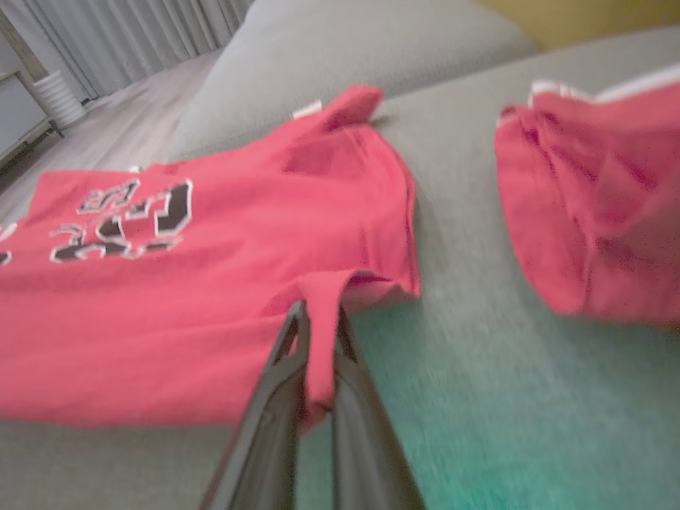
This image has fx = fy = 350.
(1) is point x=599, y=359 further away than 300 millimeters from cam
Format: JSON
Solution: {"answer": false}
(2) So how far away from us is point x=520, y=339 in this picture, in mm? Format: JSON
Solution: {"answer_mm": 122}
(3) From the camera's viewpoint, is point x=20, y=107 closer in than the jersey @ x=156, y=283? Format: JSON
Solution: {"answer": false}
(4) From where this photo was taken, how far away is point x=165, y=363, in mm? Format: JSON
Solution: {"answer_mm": 127}
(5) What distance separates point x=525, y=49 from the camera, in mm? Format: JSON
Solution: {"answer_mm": 467}
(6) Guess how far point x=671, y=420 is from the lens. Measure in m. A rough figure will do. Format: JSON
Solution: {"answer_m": 0.10}
